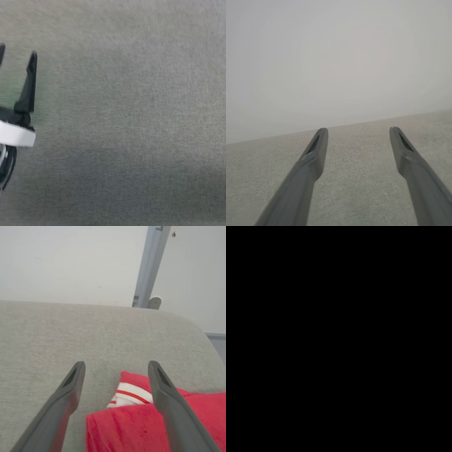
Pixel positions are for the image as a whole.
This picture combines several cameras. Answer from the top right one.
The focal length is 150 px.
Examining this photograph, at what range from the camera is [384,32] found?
411 mm

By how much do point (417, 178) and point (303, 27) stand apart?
0.397 metres

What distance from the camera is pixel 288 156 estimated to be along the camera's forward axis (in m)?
0.275

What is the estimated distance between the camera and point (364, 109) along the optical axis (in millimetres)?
520

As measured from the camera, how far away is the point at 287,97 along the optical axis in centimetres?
44.6

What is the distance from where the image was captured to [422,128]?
0.305 metres

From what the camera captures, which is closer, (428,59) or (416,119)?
(416,119)

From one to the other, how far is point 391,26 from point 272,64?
329 mm

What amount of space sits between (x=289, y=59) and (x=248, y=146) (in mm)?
218

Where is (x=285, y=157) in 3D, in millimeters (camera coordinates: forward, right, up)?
(272, -88, -73)

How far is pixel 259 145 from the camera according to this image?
317mm

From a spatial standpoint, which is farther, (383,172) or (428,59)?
(428,59)

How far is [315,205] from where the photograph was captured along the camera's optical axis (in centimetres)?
18.7

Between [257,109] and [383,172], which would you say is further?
[257,109]

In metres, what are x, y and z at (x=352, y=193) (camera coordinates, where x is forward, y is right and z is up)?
(0.193, 0.017, -0.099)

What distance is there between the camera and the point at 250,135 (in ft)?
1.546

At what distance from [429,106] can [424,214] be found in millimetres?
624
